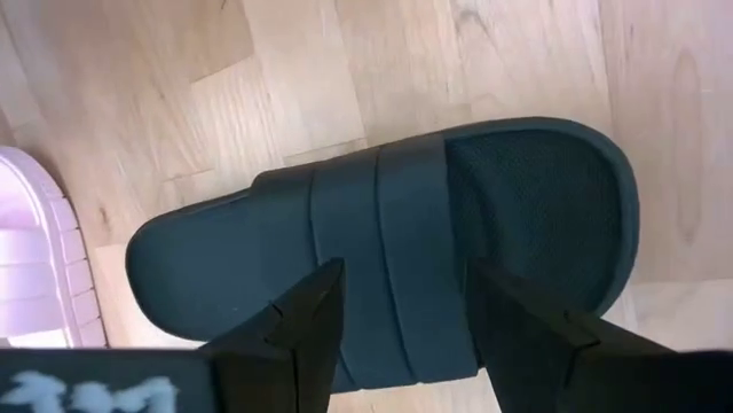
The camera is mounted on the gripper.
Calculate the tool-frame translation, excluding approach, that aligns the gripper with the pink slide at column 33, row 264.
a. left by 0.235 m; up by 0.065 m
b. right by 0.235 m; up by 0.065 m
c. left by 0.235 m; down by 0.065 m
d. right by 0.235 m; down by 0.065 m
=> c
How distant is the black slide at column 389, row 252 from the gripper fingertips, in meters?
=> 0.015 m
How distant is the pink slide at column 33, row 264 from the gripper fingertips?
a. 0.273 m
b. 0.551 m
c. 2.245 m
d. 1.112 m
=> a
